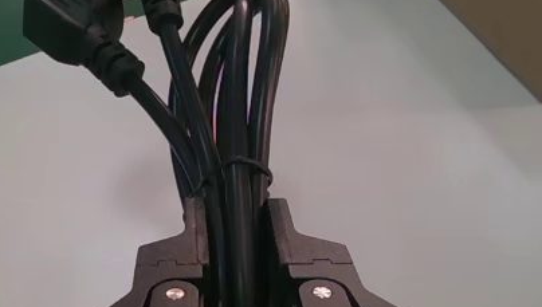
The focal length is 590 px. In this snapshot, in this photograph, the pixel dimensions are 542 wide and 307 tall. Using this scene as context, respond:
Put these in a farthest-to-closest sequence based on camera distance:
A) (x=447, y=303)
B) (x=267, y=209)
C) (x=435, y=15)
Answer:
(x=435, y=15)
(x=447, y=303)
(x=267, y=209)

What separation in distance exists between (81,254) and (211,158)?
17.6 centimetres

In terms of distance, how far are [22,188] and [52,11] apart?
0.197 m

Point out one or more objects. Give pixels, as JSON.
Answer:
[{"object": "cable", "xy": [220, 114]}, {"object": "thin tie", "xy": [254, 162]}]

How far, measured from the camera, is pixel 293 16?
1.447 feet

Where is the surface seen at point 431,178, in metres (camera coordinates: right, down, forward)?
(0.081, 0.014, 0.311)

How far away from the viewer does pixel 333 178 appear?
1.051 feet

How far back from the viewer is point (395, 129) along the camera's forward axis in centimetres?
34.1

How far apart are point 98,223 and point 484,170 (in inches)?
8.13

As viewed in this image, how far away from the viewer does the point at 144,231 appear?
311 mm

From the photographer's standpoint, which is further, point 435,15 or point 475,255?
point 435,15

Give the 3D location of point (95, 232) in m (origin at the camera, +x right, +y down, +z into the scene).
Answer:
(-0.098, 0.044, 0.314)

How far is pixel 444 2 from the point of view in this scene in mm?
420

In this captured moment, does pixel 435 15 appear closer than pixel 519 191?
No

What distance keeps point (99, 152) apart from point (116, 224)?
0.065 metres

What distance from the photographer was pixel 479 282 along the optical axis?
264 mm

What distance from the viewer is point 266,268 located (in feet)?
0.484

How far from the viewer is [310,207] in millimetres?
308
